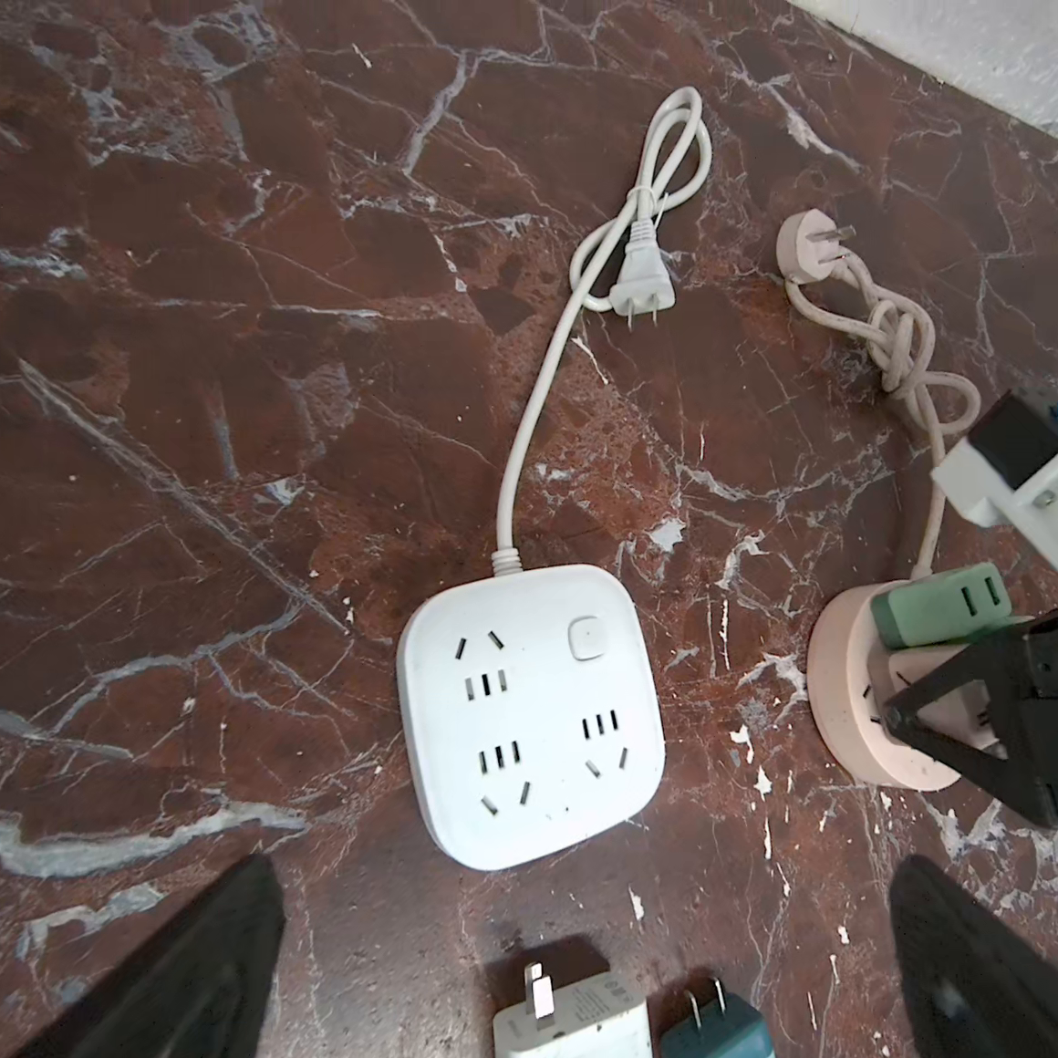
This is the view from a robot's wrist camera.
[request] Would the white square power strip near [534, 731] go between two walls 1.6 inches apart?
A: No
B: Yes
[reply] A
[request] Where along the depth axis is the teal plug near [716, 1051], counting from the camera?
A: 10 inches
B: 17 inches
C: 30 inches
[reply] A
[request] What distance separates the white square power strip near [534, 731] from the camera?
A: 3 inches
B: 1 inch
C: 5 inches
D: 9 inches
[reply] D
